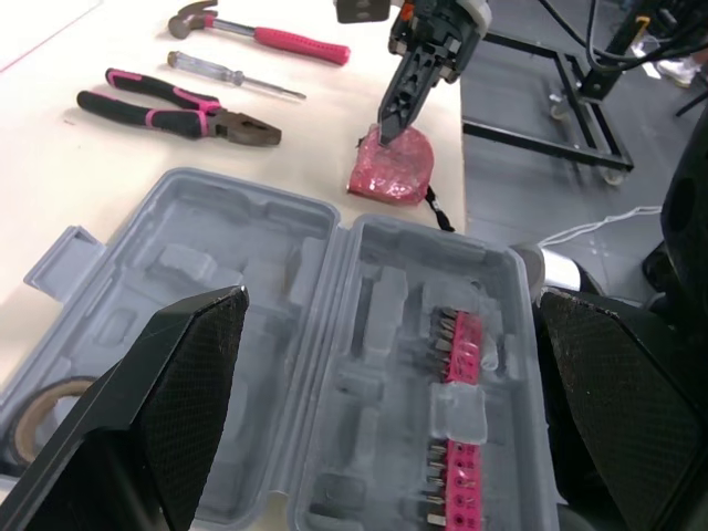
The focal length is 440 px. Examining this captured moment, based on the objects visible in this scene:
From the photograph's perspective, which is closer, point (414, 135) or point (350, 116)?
point (414, 135)

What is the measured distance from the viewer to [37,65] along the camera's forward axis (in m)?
0.37

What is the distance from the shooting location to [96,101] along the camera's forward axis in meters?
0.33

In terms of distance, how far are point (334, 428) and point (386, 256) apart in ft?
0.39

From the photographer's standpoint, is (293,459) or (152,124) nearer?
(293,459)

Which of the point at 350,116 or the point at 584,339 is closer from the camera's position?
the point at 584,339

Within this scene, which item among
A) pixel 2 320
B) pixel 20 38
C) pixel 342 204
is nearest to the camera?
pixel 2 320

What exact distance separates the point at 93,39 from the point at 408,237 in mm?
371

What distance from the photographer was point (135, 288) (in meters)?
0.24

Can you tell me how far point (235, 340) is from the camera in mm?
94

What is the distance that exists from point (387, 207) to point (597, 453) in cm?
27.1

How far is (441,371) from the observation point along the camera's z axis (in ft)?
0.80

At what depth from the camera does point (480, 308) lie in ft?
0.91

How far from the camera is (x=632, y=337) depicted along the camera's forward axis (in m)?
0.07

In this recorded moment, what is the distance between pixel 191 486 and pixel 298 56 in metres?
0.47

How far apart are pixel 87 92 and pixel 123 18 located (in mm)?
177

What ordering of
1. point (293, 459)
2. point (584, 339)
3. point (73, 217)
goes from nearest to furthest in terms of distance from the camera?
point (584, 339)
point (293, 459)
point (73, 217)

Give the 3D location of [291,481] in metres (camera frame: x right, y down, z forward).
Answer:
(-0.027, 0.093, 0.187)

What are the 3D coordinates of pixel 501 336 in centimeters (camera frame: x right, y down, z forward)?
(9.0, 4.4, 26.6)

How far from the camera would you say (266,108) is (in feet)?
1.28

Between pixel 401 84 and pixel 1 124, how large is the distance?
29.7 centimetres

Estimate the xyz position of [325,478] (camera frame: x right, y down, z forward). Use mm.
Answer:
(-13, 98, 200)

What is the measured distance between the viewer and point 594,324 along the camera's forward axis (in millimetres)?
81
